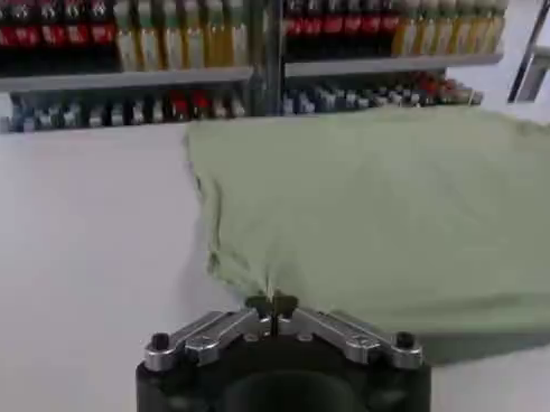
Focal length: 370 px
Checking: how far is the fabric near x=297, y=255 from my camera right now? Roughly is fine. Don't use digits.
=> Thirteen inches
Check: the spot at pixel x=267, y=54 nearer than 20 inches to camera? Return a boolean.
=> False
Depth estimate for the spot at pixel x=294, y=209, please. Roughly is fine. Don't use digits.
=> Sixteen inches
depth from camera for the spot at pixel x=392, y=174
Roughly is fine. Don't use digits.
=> Nineteen inches
